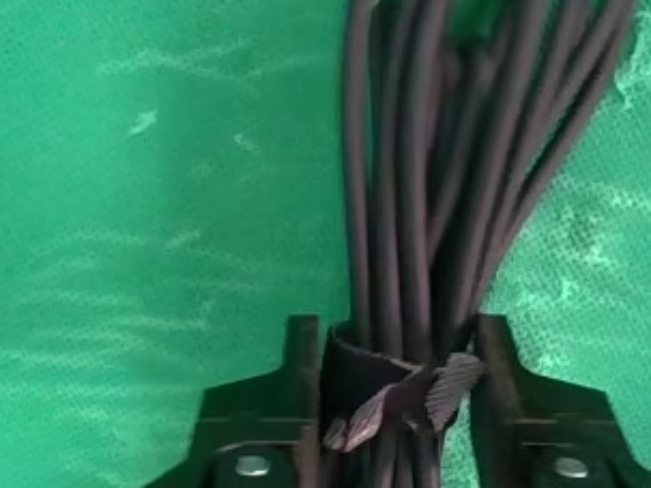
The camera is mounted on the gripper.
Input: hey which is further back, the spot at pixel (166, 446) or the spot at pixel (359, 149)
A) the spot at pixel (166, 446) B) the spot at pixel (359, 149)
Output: A
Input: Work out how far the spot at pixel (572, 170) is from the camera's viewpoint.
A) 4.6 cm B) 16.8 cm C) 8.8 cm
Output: B
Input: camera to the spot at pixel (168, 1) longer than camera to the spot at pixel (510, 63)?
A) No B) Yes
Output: B
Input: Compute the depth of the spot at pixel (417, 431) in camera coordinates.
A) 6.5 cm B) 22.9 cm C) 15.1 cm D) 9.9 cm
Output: C
